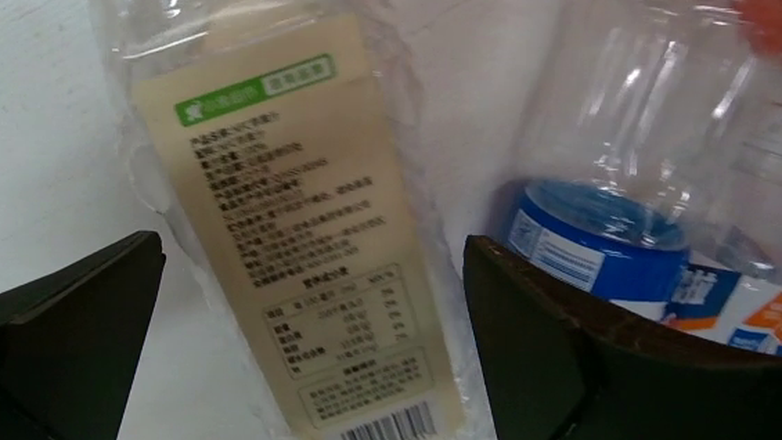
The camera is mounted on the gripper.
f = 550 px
how far ahead of the gripper tips is the bottle at column 258, row 61 along its axis
Answer: 10 mm
Does the ray from the fingers go within 30 mm of the bottle at column 258, row 61?
a: Yes
b: No
Answer: b
